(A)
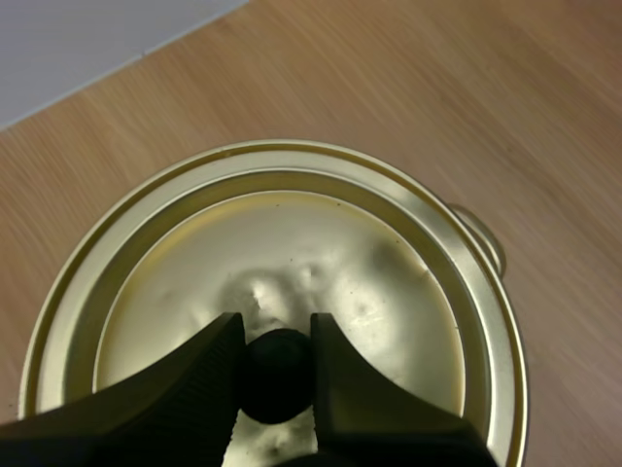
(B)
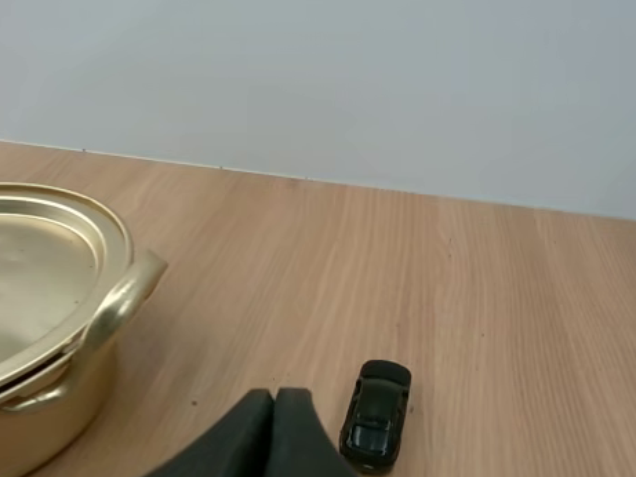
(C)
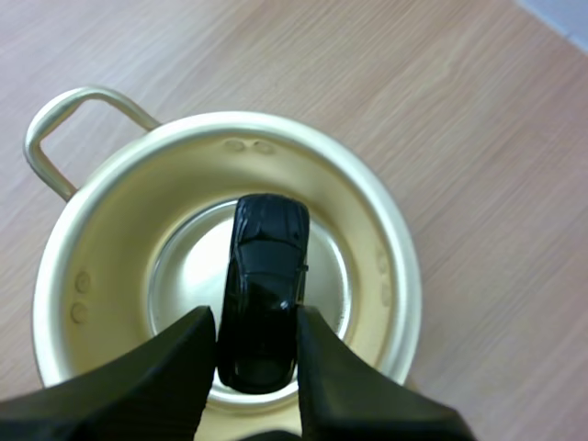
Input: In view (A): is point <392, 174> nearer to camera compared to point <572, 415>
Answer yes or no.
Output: Yes
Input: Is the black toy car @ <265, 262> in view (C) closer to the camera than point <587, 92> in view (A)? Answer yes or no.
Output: Yes
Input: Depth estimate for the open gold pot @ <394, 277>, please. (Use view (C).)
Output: Roughly 14.9 cm
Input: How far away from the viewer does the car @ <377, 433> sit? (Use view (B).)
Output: Roughly 23.5 cm
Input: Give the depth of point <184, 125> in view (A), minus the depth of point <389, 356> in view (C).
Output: 16.3 cm
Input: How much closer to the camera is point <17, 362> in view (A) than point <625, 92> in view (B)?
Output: 15.5 cm
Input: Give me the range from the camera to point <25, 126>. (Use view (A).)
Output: Roughly 30.4 cm
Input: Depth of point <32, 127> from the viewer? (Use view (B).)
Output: Roughly 52.5 cm
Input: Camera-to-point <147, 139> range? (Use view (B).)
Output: Roughly 50.8 cm
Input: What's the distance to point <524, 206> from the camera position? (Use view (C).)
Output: Roughly 22.8 cm
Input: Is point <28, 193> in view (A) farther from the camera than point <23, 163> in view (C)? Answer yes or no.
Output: Yes
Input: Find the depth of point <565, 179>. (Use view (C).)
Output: Roughly 23.1 cm
